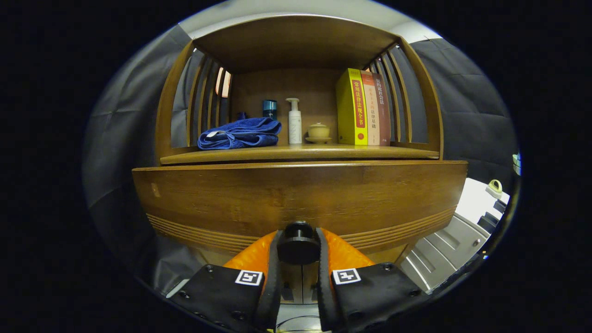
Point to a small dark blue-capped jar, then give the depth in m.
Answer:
(269,110), 0.514 m

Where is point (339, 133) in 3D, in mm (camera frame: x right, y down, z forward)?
(154, -176, 561)

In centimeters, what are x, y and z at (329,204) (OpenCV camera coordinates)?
(3.1, 3.8, 15.1)

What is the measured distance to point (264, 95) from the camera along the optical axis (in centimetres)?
54.9

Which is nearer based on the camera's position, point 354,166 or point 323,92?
point 354,166

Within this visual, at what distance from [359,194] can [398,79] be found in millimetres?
433

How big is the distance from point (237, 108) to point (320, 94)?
35.7 cm

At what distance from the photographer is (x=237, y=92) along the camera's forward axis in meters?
0.539

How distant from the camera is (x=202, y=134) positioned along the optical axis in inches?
12.75

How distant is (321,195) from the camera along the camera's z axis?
14.8 centimetres

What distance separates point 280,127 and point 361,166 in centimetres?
36.5

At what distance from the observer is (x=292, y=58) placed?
1.434 ft

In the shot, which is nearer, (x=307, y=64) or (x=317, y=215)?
(x=317, y=215)

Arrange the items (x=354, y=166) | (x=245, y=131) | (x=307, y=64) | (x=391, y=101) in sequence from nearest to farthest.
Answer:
(x=354, y=166) < (x=245, y=131) < (x=391, y=101) < (x=307, y=64)

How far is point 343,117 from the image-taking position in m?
0.494

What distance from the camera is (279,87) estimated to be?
54.3 cm

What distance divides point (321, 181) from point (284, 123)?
501mm

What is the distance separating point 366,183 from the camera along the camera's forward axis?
0.146 meters
